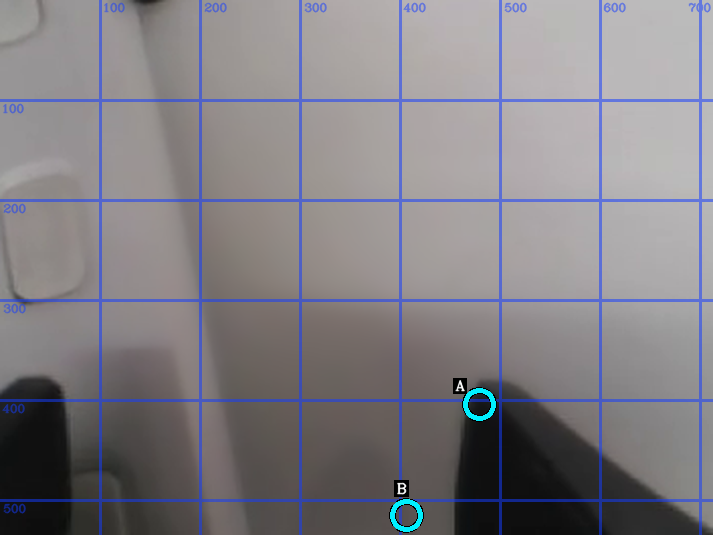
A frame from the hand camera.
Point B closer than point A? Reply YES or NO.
NO
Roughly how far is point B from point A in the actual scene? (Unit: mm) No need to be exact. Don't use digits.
forty millimetres
